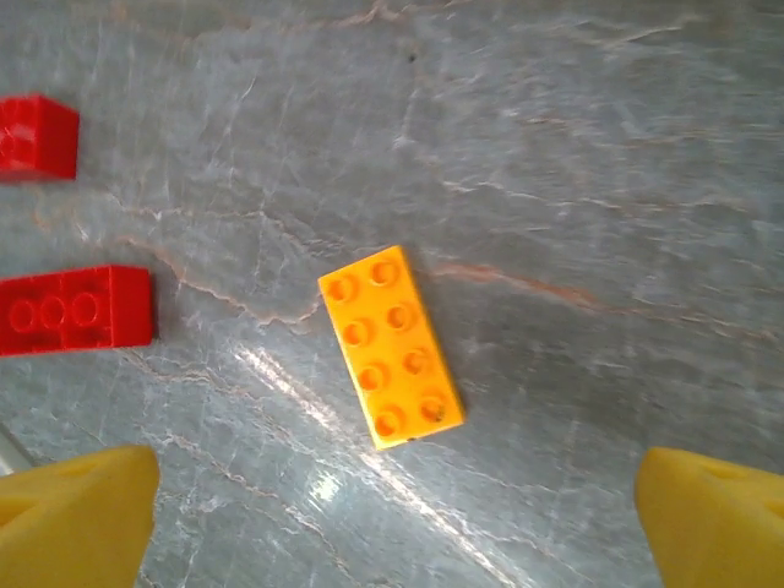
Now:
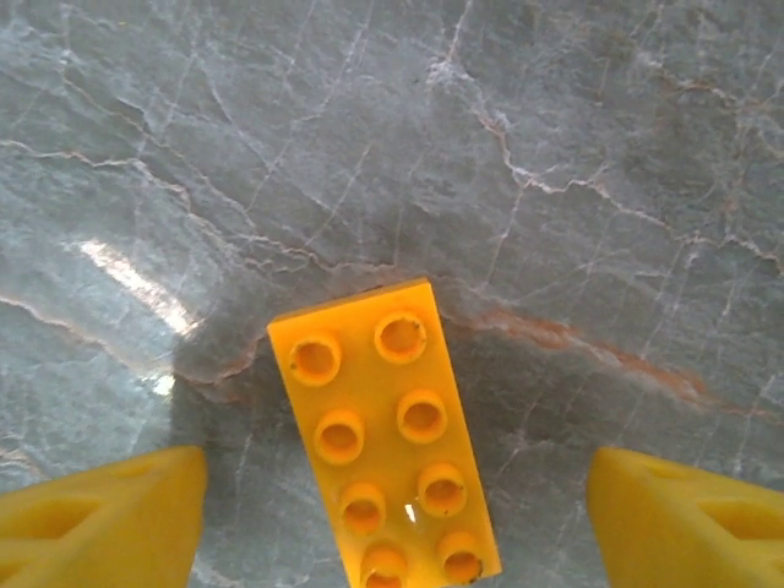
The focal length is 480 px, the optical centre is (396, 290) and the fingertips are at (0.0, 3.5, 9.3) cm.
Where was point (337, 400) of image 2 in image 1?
[352, 311]
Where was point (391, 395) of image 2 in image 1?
[380, 305]
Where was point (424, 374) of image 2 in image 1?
[397, 291]
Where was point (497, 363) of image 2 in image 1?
[452, 294]
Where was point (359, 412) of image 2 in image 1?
[364, 316]
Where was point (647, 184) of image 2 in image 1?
[523, 177]
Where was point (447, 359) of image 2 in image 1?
[409, 282]
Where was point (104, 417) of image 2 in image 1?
[245, 348]
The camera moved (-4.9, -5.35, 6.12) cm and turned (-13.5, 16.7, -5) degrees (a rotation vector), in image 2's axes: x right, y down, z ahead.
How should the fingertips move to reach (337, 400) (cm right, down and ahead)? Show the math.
In image 1: (352, 311)
Lens distortion: small
With the camera's turn undone = (352, 311) rotated by (13.5, -16.7, 5) degrees = (203, 182)
Parallax in y = 182 - 400 = -218 px
Pixels from centre = 182 - 290 = -108 px
Depth = (focal length * move down - pixels from centre * move ahead) / parallax = (480 * (-5.35) - (-108) * 6.12) / (-218) = (-2568 - (-660.96)) / (-218) = -1907.04 / (-218) = 8.7 cm
Right of the camera = (x - centre x) * depth / focal length = (337 - 396) * 8.7 / 480 = -1.1 cm
Down from the camera = (y - centre y) * depth / focal length = (400 - 290) * 8.7 / 480 = 2.0 cm
Offset = (right, down, depth) - fingertips = (-1.1, 2.0, 8.7) - (0.0, 3.5, 9.3) = (-1.1, -1.5, -0.6) cm
Would the fingertips close on that exact spot? maybe
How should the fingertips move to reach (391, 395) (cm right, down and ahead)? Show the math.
In image 1: (380, 305)
Lens distortion: small
With the camera's turn undone = (380, 305) rotated by (13.5, -16.7, 5) degrees = (236, 179)
Parallax in y = 179 - 395 = -216 px
Pixels from centre = 179 - 290 = -111 px
Depth = (focal length * move down - pixels from centre * move ahead) / parallax = (480 * (-5.35) - (-111) * 6.12) / (-216) = (-2568 - (-679.32)) / (-216) = -1888.68 / (-216) = 8.7 cm
Right of the camera = (x - centre x) * depth / focal length = (391 - 396) * 8.7 / 480 = -0.1 cm
Down from the camera = (y - centre y) * depth / focal length = (395 - 290) * 8.7 / 480 = 1.9 cm
Offset = (right, down, depth) - fingertips = (-0.1, 1.9, 8.7) - (0.0, 3.5, 9.3) = (-0.1, -1.6, -0.6) cm
Would the fingertips close on that exact spot? maybe
